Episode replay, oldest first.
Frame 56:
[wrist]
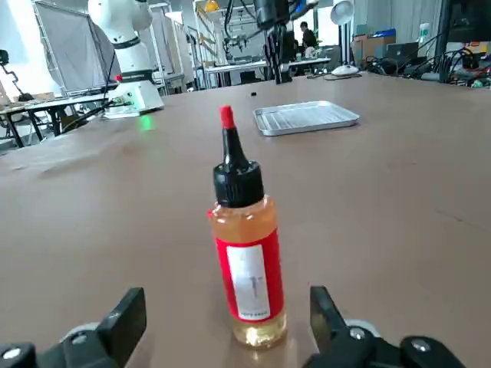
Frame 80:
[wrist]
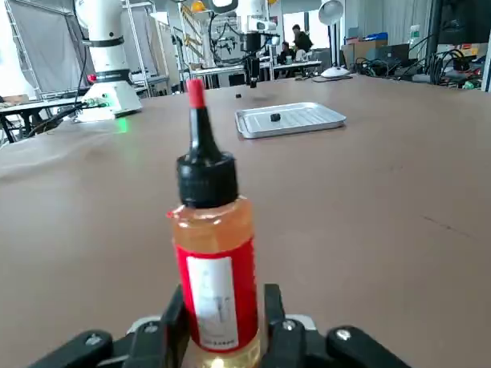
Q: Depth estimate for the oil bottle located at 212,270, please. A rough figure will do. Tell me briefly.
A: Roughly 11 centimetres.
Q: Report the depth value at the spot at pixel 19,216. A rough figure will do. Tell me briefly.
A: Looks like 35 centimetres.
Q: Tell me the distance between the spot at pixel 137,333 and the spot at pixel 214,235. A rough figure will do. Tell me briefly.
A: Roughly 4 centimetres in a straight line.
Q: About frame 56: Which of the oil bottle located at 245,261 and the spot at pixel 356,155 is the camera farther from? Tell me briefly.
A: I think the spot at pixel 356,155.
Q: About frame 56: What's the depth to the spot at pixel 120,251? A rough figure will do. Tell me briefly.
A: Around 27 centimetres.
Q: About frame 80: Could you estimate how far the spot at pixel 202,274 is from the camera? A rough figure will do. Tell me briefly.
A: Somewhere near 11 centimetres.
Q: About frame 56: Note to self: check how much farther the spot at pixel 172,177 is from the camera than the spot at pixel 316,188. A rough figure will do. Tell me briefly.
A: It's 9 centimetres farther away.
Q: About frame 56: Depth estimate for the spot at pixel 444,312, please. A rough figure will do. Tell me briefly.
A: Depth: 17 centimetres.
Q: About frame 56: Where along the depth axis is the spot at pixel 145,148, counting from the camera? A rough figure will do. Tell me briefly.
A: I'd say 62 centimetres.
